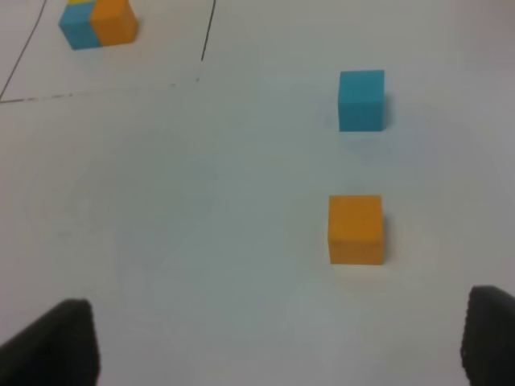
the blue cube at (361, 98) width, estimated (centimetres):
4.0
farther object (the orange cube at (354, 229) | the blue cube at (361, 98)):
blue cube
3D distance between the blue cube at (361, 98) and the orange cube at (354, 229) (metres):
0.137
